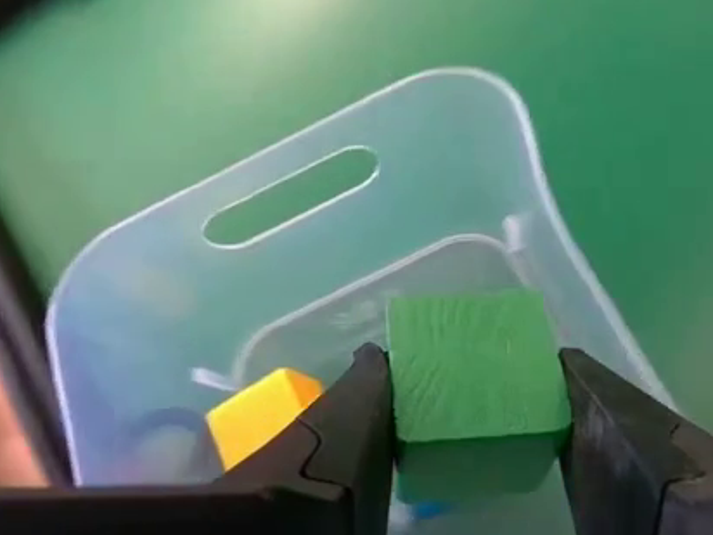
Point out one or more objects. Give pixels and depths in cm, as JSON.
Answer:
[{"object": "yellow block", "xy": [262, 419], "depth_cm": 18.4}, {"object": "green block", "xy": [475, 383], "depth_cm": 9.0}]

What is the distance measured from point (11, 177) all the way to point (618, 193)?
299mm

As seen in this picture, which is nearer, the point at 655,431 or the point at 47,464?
the point at 655,431

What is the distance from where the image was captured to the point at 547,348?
9.3 cm

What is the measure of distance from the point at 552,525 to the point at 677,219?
4.75 inches

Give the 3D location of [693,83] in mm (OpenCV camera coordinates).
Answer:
(138, -76, 216)

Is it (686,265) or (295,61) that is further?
(295,61)

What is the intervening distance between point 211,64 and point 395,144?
0.114 m

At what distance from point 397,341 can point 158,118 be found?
0.242 metres

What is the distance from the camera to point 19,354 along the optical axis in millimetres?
253

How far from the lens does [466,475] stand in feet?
0.314

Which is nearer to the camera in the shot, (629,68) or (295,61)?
(629,68)

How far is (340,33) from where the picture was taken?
0.924 ft

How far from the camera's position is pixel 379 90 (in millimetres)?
262

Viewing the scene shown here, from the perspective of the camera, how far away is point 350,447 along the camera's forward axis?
0.068 metres

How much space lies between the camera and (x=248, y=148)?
0.273 metres

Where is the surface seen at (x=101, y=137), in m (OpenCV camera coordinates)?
(-0.129, -0.066, 0.304)

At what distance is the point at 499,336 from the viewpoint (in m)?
0.096
